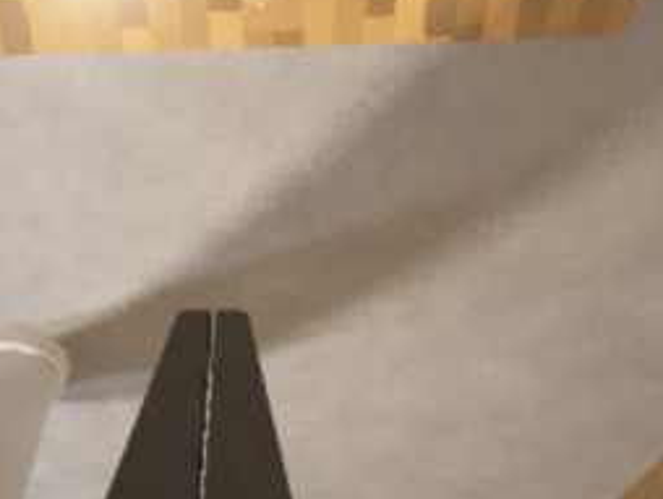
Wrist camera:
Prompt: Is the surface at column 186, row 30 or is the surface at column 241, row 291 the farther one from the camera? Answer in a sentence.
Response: The surface at column 241, row 291, it's more distant.

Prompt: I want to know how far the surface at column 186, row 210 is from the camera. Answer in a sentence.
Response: Its depth is about 445 mm.

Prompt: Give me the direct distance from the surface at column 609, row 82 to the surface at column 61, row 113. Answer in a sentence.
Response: They're about 383 mm apart.

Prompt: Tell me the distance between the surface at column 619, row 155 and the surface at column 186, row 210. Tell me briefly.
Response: About 330 mm.

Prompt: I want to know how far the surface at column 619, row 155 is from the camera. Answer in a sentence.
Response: The surface at column 619, row 155 sits about 462 mm away.

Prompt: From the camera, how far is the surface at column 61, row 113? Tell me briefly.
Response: 377 mm or so.

